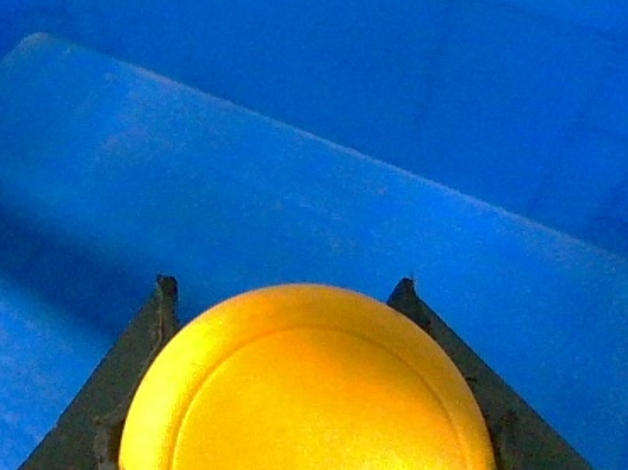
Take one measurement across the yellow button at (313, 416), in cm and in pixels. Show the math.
Real size ≈ 3.7 cm
Opposite edges: (126, 416), (482, 416)
Apparent size = 482 − 126 = 356 px
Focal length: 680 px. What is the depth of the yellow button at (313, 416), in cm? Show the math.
Depth = focal length × real size / apparent size = 680 × 3.7 / 356 = 7.1 cm
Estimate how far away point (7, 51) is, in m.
0.443
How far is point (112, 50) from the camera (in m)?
0.425
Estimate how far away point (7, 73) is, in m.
0.435
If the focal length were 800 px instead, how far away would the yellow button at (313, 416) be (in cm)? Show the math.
Depth = focal length × real size / apparent size = 800 × 3.7 / 356 = 8.3 cm
